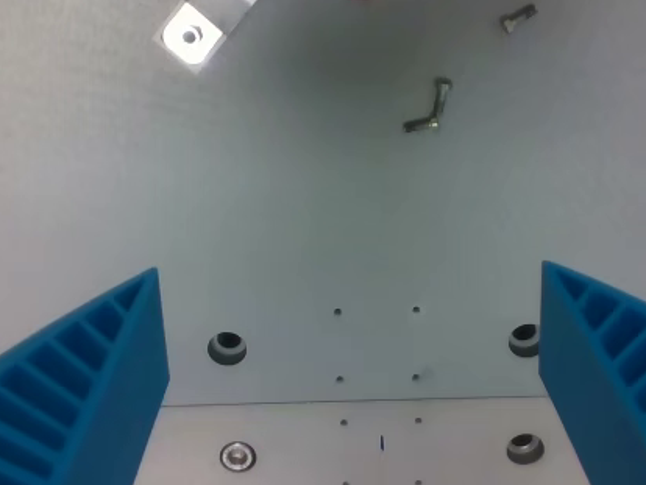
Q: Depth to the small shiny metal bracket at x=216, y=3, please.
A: 28.4cm
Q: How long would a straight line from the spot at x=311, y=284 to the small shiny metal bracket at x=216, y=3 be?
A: 10.5cm
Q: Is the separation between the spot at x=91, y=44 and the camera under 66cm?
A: Yes
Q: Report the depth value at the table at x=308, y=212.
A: 32.2cm
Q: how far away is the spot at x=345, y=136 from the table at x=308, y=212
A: 3.0cm
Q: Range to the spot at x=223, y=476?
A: 37.2cm
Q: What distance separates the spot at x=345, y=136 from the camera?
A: 31.0cm
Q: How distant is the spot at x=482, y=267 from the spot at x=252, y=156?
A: 9.0cm
